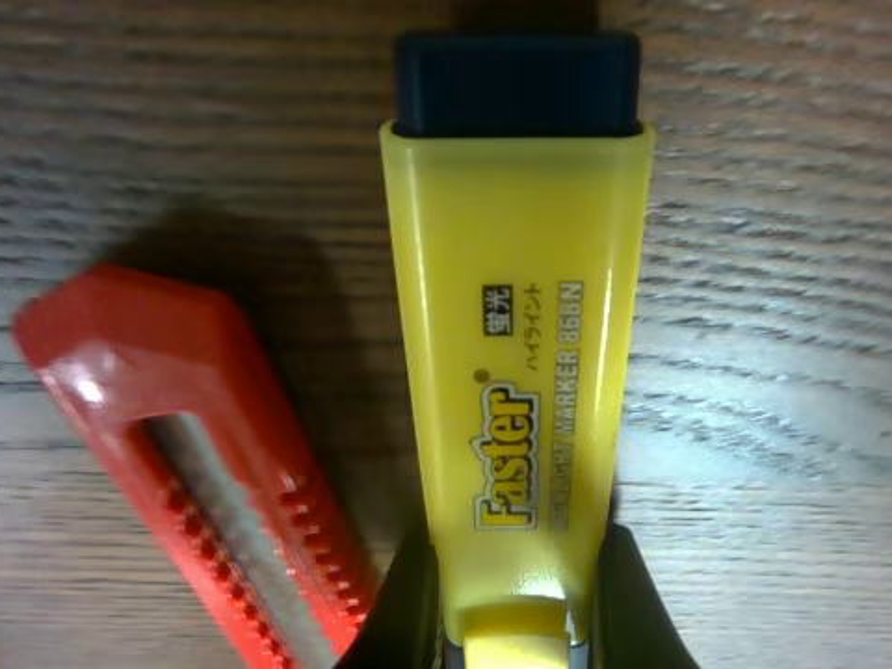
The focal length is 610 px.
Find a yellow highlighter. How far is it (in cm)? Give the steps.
Pixel: (515, 354)
Edge pixels: (406, 350), (629, 350)
Size in pixels = 629 − 406 = 223 px
Actual size ≈ 2.4 cm
Distance from the camera = focal length × actual size / size in pixels = 610 × 2.4 / 223 = 6.6 cm
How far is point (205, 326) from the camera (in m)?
0.069
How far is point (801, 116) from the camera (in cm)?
6.6
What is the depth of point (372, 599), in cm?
9.8
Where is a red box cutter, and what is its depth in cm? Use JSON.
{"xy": [190, 463], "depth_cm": 8.7}
